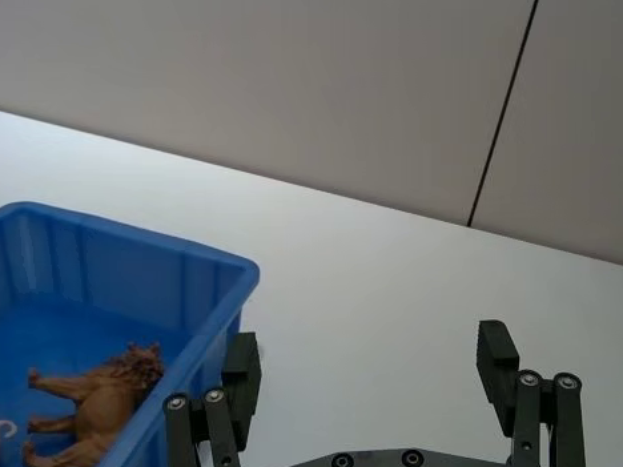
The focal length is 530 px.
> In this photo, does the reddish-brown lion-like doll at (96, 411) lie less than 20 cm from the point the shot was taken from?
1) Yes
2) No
2
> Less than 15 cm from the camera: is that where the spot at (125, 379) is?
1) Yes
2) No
2
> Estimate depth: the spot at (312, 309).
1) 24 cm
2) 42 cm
2
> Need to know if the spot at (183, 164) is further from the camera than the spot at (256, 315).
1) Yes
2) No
1
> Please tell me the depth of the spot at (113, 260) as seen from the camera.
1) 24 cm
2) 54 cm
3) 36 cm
3
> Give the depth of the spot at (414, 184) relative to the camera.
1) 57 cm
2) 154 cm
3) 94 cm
1
